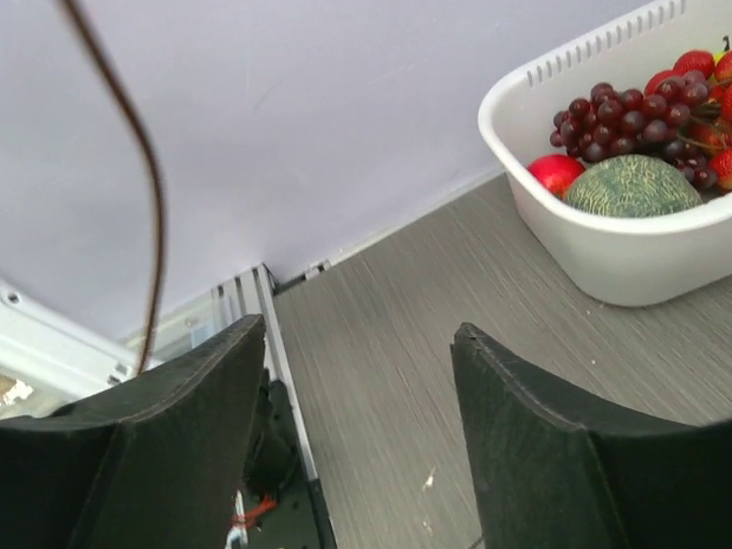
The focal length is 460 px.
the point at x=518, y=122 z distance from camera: 0.526 m
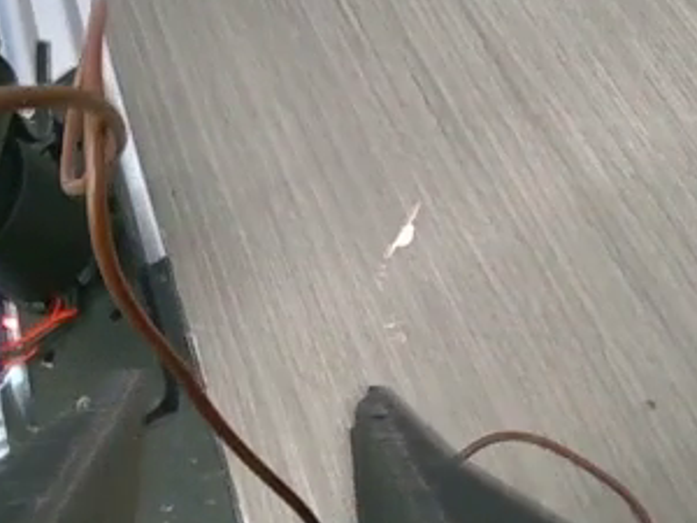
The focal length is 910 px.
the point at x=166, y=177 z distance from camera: 0.415 m
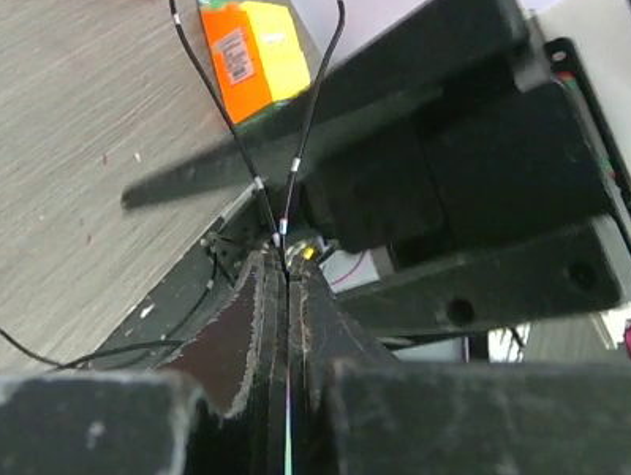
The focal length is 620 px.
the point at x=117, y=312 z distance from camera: 0.510 m
